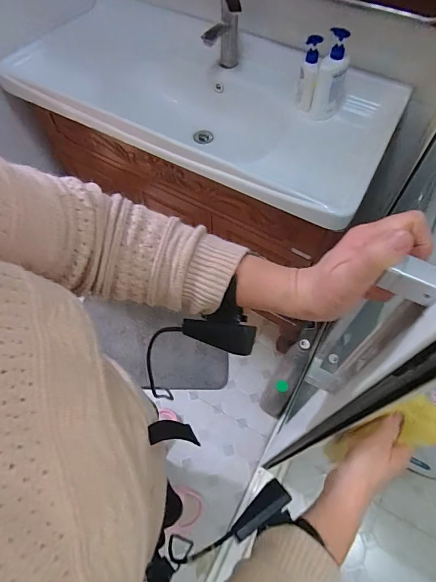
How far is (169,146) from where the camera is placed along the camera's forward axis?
2.725ft

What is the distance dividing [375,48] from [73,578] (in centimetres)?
106.5

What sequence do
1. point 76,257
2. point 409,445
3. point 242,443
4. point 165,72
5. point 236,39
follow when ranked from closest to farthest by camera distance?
point 76,257 < point 409,445 < point 236,39 < point 165,72 < point 242,443

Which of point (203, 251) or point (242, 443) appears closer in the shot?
point (203, 251)

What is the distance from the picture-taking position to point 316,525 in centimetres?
35.5

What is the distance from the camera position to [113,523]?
221 millimetres

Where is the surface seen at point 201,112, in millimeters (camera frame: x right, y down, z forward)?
(-47, -545, 1047)

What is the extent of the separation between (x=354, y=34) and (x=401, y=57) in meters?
0.129

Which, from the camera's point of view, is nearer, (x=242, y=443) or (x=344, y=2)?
(x=344, y=2)

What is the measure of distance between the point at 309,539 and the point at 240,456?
945 millimetres

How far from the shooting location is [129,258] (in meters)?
0.318

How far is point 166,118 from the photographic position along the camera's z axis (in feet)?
3.525

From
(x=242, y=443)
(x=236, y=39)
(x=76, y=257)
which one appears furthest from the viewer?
(x=242, y=443)

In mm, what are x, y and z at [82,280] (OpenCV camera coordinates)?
(-123, -12, 326)

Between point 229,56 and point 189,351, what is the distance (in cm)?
99.5

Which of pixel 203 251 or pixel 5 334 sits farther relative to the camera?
pixel 203 251

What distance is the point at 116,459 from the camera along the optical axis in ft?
0.821

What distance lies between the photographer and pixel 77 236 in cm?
29.5

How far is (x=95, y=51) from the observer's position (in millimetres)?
1102

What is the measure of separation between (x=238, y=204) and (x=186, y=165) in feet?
0.500

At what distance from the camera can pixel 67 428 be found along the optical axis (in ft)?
0.748

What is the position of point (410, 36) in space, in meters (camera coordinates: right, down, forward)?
(0.440, -0.586, 0.765)

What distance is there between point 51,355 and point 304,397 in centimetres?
114.4
